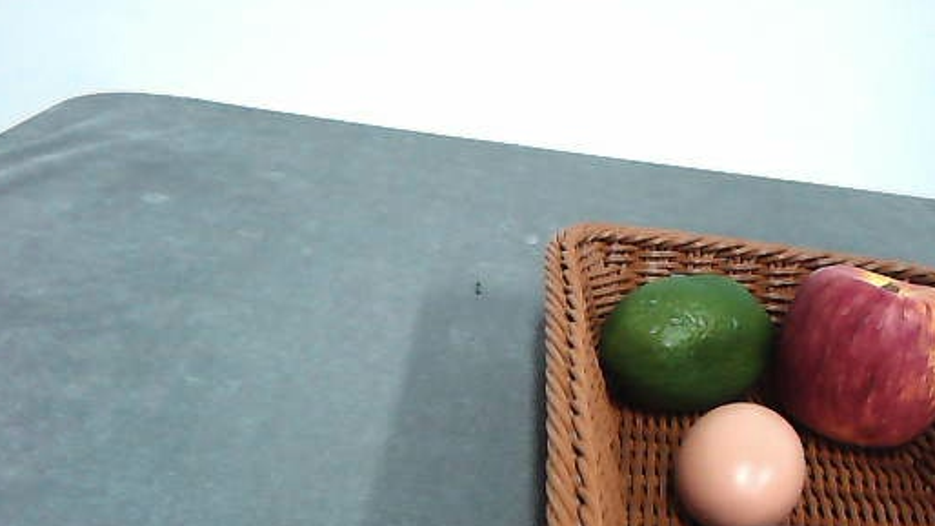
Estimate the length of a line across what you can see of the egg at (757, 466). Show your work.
Physical size: about 4.4 cm
Edges: (675, 466), (804, 466)
Apparent size = 804 - 675 = 129 px
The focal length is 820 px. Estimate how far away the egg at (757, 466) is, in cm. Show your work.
Depth = focal length * physical size / apparent size = 820 * 4.4 / 129 = 28.0 cm
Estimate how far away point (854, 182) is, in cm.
72.3
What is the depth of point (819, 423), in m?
0.344
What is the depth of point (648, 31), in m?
0.664
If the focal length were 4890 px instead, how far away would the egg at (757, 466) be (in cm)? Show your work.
Depth = focal length * physical size / apparent size = 4890 * 4.4 / 129 = 166.8 cm
